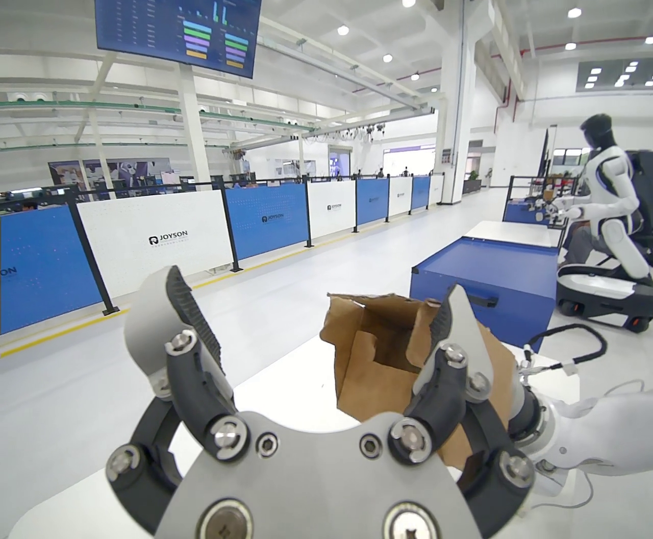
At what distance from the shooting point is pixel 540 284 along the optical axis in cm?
70.7

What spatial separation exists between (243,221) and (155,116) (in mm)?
4074

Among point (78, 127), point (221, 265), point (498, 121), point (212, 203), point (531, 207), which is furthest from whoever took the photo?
point (498, 121)

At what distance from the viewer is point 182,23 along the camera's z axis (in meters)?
2.05

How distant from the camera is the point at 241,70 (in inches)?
103.18

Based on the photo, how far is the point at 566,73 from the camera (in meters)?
5.18

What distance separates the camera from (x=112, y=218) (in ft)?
7.43

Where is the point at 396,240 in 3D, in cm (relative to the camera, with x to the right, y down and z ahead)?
(136.2, -61.8, 421.4)

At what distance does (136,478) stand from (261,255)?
385.8 centimetres

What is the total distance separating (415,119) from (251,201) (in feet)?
17.44

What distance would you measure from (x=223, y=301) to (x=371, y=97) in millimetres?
7039

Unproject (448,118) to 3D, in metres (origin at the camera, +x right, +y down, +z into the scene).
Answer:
(2.951, -3.562, 5.323)

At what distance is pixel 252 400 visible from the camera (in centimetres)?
52.1

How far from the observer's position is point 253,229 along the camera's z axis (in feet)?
10.99

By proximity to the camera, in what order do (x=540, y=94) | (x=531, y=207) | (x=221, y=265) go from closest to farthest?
1. (x=531, y=207)
2. (x=221, y=265)
3. (x=540, y=94)

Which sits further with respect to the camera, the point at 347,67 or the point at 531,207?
the point at 347,67

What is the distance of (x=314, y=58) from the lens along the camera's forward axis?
418.7cm

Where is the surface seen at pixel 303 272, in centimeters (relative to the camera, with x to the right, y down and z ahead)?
(-17.8, -4.6, 312.0)

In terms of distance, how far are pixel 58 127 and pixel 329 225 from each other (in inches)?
231.50

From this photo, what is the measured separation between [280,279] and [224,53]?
2487 millimetres

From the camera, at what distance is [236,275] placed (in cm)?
313.9

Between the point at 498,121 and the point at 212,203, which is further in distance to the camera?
the point at 498,121

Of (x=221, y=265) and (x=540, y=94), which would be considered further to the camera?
(x=540, y=94)
